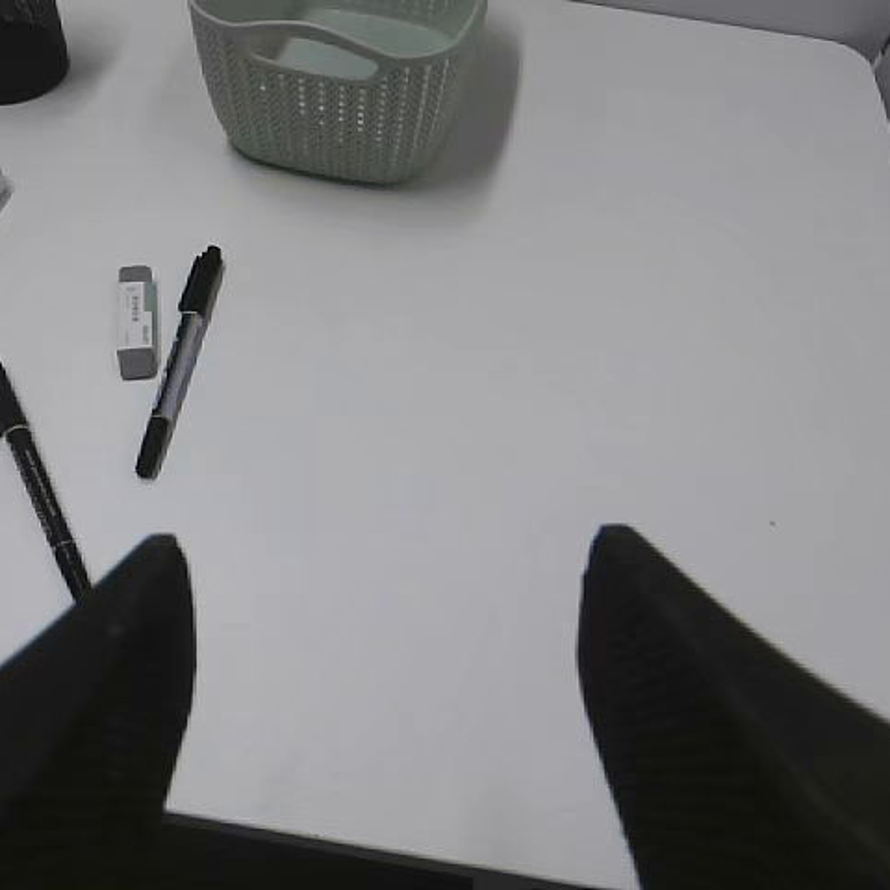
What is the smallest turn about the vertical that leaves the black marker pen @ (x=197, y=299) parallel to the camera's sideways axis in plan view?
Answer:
~87°.
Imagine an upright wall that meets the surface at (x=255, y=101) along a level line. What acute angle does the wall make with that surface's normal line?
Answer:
~82°.
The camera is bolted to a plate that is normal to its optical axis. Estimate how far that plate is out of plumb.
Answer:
~54°.
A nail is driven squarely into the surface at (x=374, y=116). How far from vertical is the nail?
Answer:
~81°.
